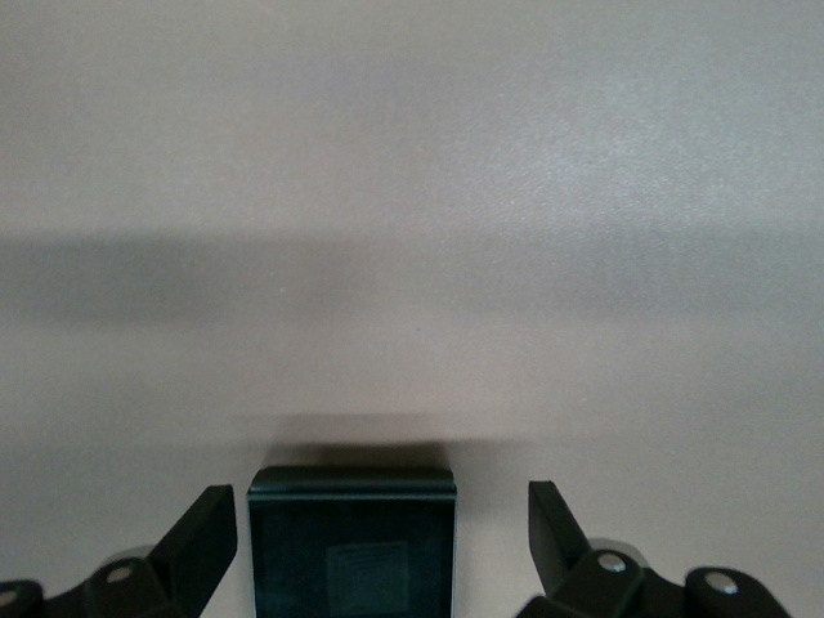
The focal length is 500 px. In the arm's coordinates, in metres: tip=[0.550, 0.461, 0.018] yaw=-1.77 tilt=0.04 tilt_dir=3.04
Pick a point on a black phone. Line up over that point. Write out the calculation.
Black phone: pixel (354, 546)
Where the gripper would land: (382, 488)
Error right in the image ≈ -0.011 m
Error up in the image ≈ -0.022 m
Image right, in the arm's axes = (cos(yaw), sin(yaw)) = (cos(-1.77), sin(-1.77)) = (-0.198, -0.980)
Image up, in the arm's axes = (-sin(yaw), cos(yaw)) = (0.980, -0.198)
Move = error right × image right + error up × image up = -0.011 × (-0.198, -0.980) + (-0.022) × (0.980, -0.198) = (-0.019, 0.015) m
New position = tip + move = (0.550, 0.461) + (-0.019, 0.015) = (0.531, 0.476) m
Length of the move = √((-0.019)² + 0.015²) = 0.024 m
Already lined up (within 0.02 m)? 0.024 ≥ 0.02, so no
